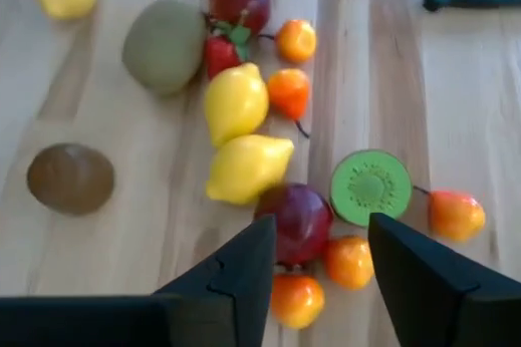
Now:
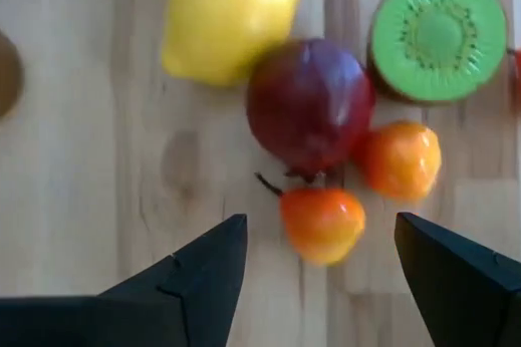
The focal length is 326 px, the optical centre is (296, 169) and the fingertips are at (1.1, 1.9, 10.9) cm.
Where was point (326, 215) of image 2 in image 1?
[299, 292]
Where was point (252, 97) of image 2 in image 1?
[258, 214]
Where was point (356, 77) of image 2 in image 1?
[319, 208]
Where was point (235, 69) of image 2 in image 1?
[249, 198]
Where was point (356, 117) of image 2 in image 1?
[319, 232]
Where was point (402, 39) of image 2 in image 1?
[348, 188]
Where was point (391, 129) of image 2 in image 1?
[342, 240]
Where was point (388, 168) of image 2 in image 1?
[340, 265]
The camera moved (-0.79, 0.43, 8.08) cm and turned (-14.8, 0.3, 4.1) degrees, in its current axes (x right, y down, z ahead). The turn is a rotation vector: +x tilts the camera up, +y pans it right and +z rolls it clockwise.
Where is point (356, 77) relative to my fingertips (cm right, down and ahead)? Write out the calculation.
Match in image 1: (319, 208)
Lens distortion: small
With the camera's turn undone = (319, 208) rotated by (14.8, -0.3, -4.1) degrees = (317, 122)
Disparity in y = 122 - 77 = 45 px
Pixels from centre = 122 - 169 = -47 px
Depth = (focal length * move down - pixels from centre * move ahead) / disparity = (326 * 0.43 - (-47) * 8.08) / 45 = (140.18 - (-379.76)) / 45 = 519.94 / 45 = 11.6 cm
Right of the camera = (x - centre x) * depth / focal length = (356 - 296) * 11.6 / 326 = 2.1 cm
Down from the camera = (y - centre y) * depth / focal length = (77 - 169) * 11.6 / 326 = -3.3 cm
Offset = (right, down, depth) - fingertips = (2.1, -3.3, 11.6) - (1.1, 1.9, 10.9) = (1.0, -5.2, 0.7) cm
Between the fingers? no
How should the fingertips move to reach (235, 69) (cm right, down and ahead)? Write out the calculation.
Match in image 1: (249, 198)
Lens distortion: small
With the camera's turn undone = (249, 198) rotated by (14.8, -0.3, -4.1) degrees = (246, 117)
Disparity in y = 117 - 69 = 48 px
Pixels from centre = 117 - 169 = -52 px
Depth = (focal length * move down - pixels from centre * move ahead) / disparity = (326 * 0.43 - (-52) * 8.08) / 48 = (140.18 - (-420.16)) / 48 = 560.34 / 48 = 11.7 cm
Right of the camera = (x - centre x) * depth / focal length = (235 - 296) * 11.7 / 326 = -2.2 cm
Down from the camera = (y - centre y) * depth / focal length = (69 - 169) * 11.7 / 326 = -3.6 cm
Offset = (right, down, depth) - fingertips = (-2.2, -3.6, 11.7) - (1.1, 1.9, 10.9) = (-3.3, -5.5, 0.8) cm
Between the fingers? no
